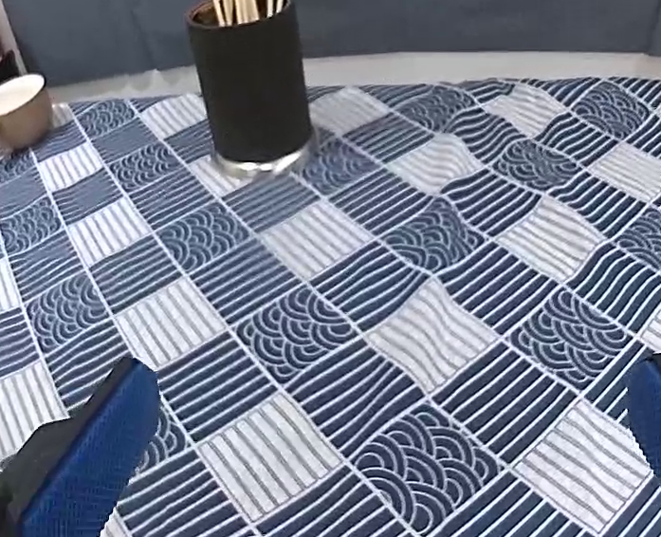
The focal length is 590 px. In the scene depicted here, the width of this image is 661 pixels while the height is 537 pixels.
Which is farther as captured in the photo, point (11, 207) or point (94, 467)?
point (11, 207)

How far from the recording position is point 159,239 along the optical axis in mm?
532

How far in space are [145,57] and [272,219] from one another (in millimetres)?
398

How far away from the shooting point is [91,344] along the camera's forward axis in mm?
451

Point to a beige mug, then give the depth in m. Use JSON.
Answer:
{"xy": [18, 114], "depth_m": 0.641}

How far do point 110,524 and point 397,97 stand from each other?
0.538 metres

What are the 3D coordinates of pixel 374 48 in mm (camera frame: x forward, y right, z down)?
(715, 54, -282)

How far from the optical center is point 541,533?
1.012ft

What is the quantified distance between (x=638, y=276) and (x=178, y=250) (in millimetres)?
395

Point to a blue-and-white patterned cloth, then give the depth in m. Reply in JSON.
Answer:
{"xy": [435, 289], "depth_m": 0.442}

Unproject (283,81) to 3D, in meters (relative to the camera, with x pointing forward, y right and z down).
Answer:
(0.527, -0.046, -0.174)

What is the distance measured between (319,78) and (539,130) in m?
0.300

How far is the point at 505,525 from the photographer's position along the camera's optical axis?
0.317 m

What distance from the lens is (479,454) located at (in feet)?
1.158

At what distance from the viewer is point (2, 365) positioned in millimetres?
443

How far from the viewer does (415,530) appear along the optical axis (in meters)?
0.324

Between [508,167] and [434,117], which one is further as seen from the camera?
[434,117]

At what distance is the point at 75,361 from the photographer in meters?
0.441

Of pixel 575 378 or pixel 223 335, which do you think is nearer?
pixel 575 378

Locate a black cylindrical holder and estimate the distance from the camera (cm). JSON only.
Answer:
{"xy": [250, 100], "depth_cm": 52.6}
